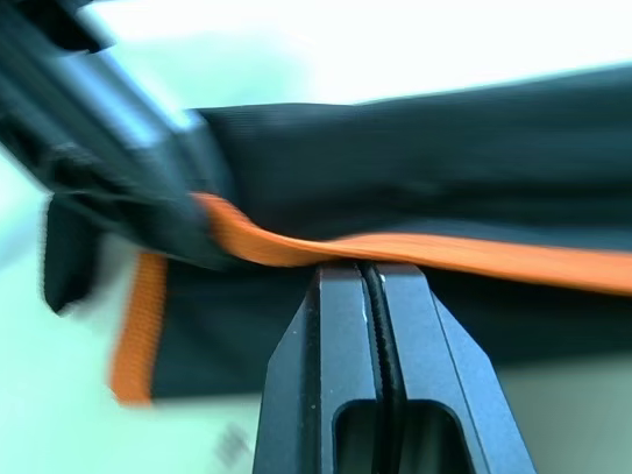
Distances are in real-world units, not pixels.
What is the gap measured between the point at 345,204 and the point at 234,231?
0.097ft

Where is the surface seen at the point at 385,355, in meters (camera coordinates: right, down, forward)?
(0.010, 0.017, 0.066)

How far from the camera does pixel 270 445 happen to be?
0.06 m

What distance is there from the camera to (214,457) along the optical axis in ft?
0.35

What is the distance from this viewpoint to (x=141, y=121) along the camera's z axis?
97 mm

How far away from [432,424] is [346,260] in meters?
0.04

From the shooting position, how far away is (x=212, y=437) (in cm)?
10.8

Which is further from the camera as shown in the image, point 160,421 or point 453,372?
point 160,421

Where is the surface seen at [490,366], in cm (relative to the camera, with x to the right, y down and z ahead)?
(2.4, 1.8, 6.3)

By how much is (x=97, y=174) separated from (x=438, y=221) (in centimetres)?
7.8

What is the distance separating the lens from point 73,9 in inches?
4.11

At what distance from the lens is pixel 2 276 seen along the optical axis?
14.1cm

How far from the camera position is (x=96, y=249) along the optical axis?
0.14 metres

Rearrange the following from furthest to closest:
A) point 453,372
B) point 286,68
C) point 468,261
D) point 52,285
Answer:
point 286,68 → point 52,285 → point 468,261 → point 453,372

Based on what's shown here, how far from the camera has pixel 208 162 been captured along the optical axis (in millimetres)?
109

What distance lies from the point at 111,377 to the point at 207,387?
0.086 ft

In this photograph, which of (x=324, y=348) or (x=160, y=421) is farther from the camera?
(x=160, y=421)

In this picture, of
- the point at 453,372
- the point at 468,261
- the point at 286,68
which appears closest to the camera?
the point at 453,372

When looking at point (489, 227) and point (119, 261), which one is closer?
point (489, 227)

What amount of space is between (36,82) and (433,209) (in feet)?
0.31

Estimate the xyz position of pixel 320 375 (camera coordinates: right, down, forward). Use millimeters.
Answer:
(1, 18, 61)

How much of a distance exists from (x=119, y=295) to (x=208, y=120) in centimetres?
5.6

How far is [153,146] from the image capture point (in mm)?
96
